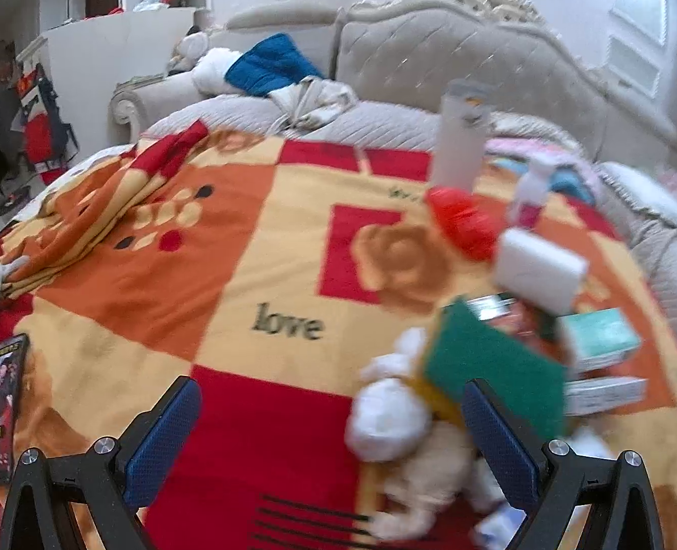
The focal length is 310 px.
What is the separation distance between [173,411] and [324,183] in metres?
0.366

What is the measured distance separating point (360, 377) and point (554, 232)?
37.8 centimetres

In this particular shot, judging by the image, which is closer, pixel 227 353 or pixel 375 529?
pixel 375 529

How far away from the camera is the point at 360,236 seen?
1.064 ft

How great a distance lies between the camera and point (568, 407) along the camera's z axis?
14.4 cm

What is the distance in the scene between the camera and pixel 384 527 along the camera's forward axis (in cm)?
11.3

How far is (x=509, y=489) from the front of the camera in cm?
6.3

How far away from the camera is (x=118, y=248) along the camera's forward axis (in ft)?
0.964

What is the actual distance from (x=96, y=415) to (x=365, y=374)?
204 mm

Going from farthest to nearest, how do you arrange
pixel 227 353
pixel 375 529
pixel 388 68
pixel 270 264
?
pixel 388 68, pixel 270 264, pixel 227 353, pixel 375 529

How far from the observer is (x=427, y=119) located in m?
1.148

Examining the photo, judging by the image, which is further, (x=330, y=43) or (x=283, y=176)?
(x=330, y=43)

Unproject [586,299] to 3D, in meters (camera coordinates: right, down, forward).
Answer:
(0.294, 0.023, 0.281)

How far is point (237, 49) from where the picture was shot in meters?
1.400

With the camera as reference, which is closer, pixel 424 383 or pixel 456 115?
pixel 424 383

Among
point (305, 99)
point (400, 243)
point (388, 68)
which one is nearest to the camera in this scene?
point (400, 243)

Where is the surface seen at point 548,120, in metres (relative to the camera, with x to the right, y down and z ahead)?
(1.038, -0.789, 1.147)

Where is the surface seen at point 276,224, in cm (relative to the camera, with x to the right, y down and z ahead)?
(-6.7, -5.5, 33.2)

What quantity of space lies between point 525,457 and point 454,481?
0.295ft

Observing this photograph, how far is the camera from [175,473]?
0.473ft

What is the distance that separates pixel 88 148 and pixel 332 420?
1622 mm

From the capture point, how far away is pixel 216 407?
18.3 centimetres

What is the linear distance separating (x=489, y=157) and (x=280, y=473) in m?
1.067
